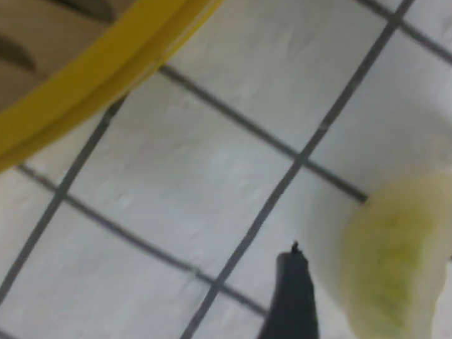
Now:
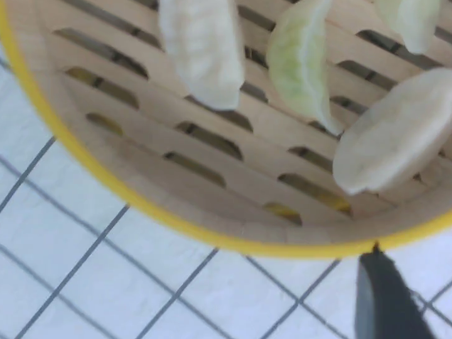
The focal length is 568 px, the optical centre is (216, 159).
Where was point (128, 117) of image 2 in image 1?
out of view
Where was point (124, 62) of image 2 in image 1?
out of view
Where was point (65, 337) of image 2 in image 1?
out of view
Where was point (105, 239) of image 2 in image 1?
out of view
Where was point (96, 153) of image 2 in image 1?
out of view
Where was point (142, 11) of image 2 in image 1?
out of view
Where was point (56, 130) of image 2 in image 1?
out of view
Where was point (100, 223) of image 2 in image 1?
out of view
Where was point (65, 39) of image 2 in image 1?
out of view
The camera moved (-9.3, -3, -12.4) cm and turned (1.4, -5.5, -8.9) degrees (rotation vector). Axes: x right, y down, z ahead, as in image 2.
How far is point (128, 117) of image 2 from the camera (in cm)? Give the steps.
Match in image 1: out of view, so can't triangulate
Depth ≈ 25.1 cm
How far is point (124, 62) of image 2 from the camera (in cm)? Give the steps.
Match in image 1: out of view, so can't triangulate
Depth ≈ 25.2 cm
